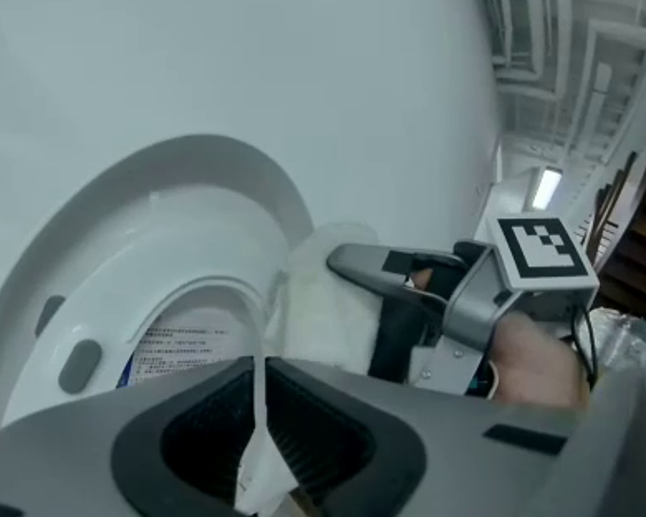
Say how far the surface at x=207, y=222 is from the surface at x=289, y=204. about 4.2 in
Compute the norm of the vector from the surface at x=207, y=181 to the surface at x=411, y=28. about 30.7 in
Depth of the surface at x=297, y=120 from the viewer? about 16.1 in
